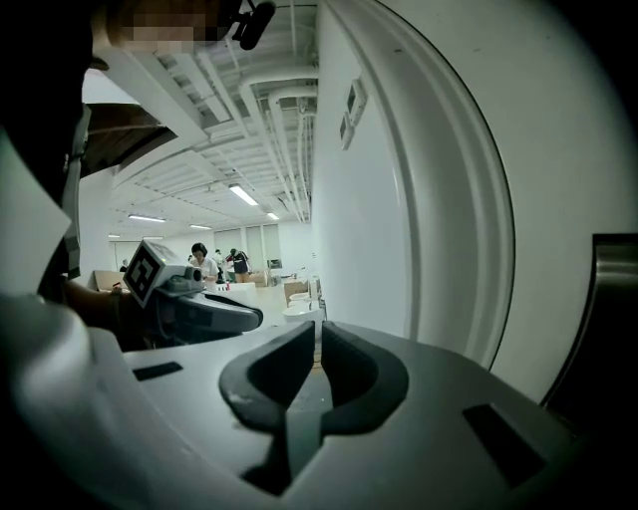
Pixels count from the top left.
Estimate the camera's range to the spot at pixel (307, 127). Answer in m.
1.304m
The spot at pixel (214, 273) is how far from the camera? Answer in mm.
2150mm
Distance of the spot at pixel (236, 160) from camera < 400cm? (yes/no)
Yes
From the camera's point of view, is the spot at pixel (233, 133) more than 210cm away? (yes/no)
No
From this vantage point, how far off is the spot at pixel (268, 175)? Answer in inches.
98.6in
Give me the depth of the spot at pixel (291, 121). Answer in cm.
126.2cm
